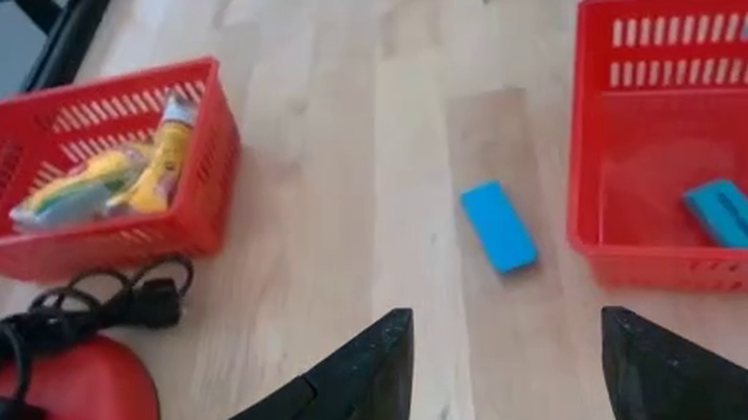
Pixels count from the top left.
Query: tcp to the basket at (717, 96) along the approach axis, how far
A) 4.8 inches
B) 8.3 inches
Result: B) 8.3 inches
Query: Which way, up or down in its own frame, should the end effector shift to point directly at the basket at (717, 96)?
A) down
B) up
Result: B) up
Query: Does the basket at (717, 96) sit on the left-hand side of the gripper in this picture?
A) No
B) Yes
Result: A) No
